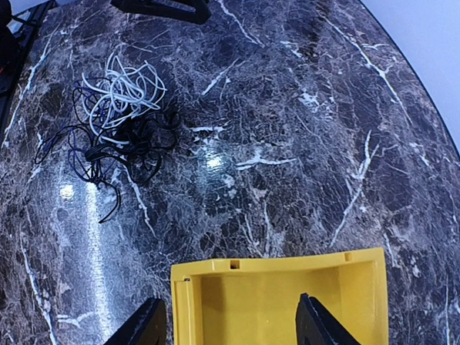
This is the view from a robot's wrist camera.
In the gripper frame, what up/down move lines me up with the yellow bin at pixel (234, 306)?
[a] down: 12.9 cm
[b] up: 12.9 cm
[a] down: 12.9 cm
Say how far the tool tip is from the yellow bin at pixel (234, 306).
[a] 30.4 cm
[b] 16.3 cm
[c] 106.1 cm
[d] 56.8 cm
[b] 16.3 cm
